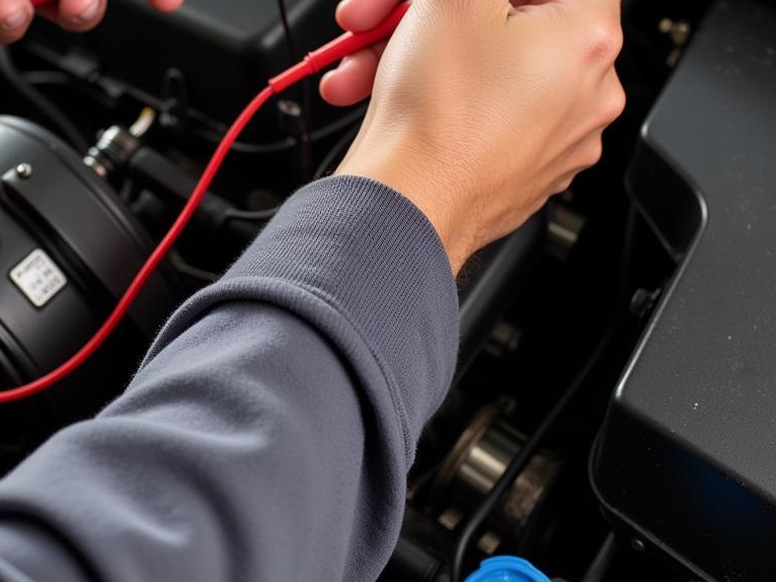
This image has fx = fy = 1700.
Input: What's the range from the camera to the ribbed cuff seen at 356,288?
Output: About 64.4 cm.
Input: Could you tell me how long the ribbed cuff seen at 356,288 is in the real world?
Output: About 8.8 cm.
